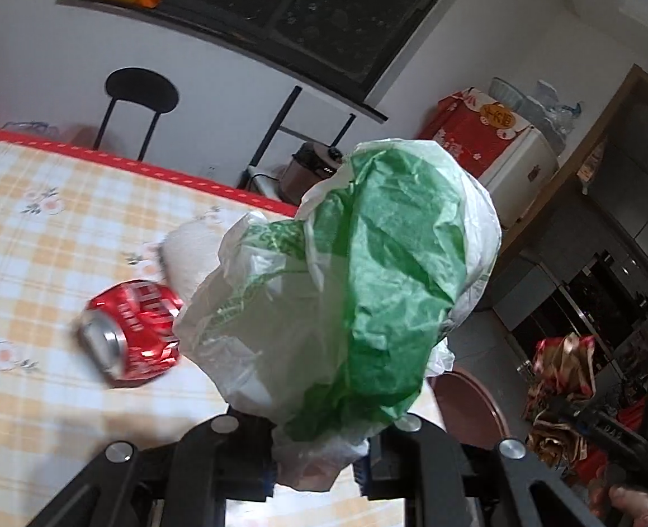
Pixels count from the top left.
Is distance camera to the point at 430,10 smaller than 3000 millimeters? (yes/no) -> Yes.
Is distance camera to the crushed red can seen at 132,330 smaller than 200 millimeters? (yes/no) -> No.
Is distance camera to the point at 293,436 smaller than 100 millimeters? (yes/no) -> Yes.
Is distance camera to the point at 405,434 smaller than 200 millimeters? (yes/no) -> Yes.
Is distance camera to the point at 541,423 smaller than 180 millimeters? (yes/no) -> No.
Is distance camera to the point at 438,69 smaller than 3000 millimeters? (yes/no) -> Yes.
